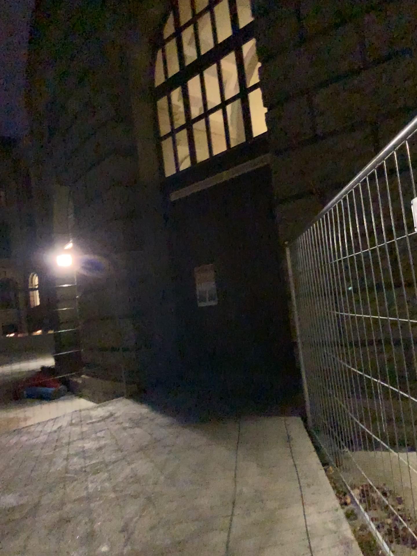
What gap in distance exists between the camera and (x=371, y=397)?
2113 millimetres

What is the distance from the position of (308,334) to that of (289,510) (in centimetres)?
143

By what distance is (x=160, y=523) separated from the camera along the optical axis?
279 centimetres

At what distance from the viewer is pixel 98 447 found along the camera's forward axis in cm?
441

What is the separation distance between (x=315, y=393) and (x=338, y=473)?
2.85 feet

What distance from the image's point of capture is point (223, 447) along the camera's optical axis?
3.95m

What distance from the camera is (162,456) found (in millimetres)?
3924

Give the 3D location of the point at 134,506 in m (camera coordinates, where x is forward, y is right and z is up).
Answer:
(3.07, -0.48, -1.55)

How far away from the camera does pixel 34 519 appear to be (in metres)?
3.07

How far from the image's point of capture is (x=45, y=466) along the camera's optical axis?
4.08m

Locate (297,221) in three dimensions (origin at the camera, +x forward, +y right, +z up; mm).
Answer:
(4711, 914, 512)

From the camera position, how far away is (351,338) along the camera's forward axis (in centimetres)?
233

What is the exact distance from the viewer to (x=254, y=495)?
3.02m

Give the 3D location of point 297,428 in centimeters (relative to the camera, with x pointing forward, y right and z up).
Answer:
(421, 82, -142)
